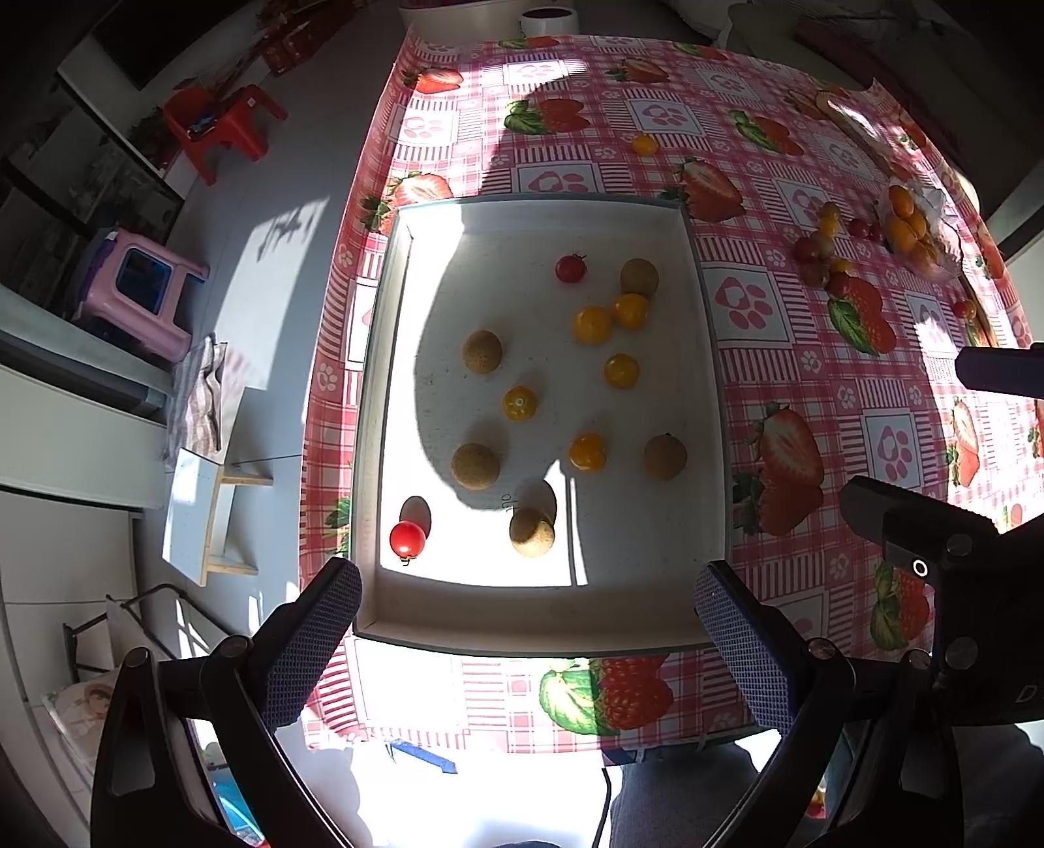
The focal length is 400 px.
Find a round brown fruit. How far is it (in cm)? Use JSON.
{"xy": [476, 466], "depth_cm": 22.0}
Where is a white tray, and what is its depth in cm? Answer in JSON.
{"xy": [465, 266], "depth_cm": 26.8}
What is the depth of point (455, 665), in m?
0.221
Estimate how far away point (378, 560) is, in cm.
23.3
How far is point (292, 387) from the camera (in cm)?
90.0
